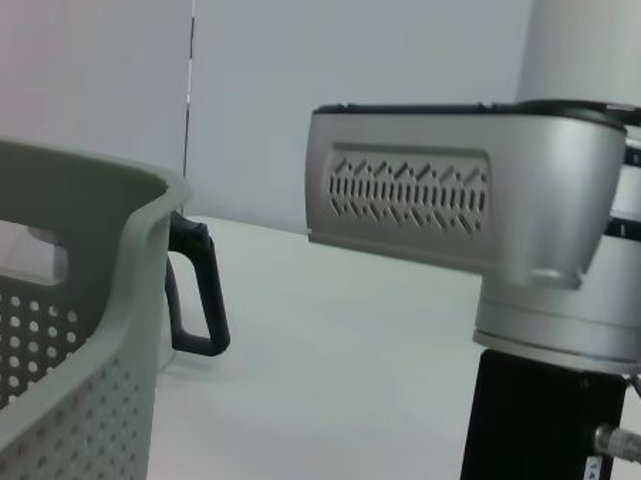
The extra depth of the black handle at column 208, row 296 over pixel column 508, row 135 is 0.302m.
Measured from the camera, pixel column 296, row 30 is 0.877m away.
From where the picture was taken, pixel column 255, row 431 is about 0.539m away.
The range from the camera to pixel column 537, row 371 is 0.293m.
